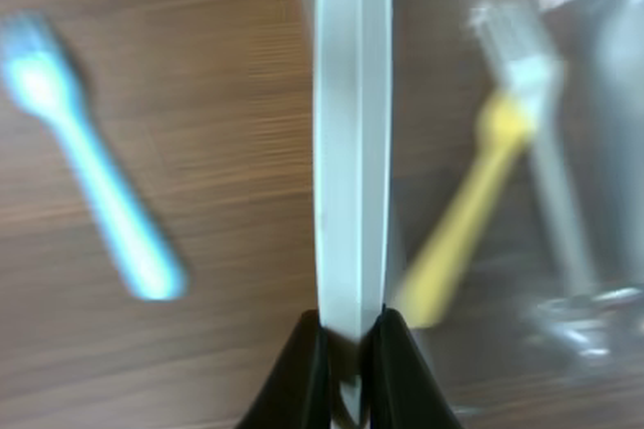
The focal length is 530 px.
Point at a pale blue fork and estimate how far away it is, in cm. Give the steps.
Location: (38, 74)
Edge pixels: (6, 18), (164, 299)
Apparent size = √((164 − 6)² + (299 − 18)²) = 322 px
Physical size ≈ 16.0 cm
Depth = focal length × physical size / apparent size = 530 × 16.0 / 322 = 26.3 cm
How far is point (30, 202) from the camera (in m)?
0.268
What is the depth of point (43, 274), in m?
0.272
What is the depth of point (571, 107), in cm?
29.3
